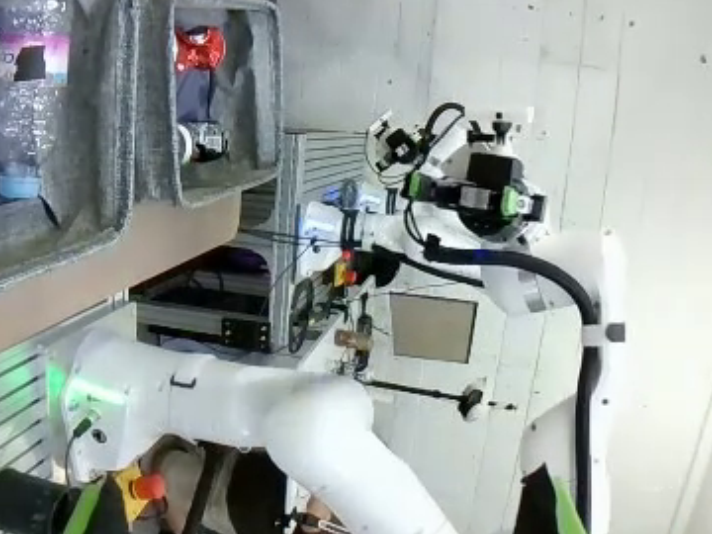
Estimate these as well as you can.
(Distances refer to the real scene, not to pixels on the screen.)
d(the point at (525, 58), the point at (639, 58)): 1.9 ft
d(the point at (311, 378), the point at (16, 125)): 1.7 ft
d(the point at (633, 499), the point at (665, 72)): 7.6 ft
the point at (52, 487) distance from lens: 2.5 ft
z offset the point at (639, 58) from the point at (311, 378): 7.9 ft
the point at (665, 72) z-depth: 10.7 ft
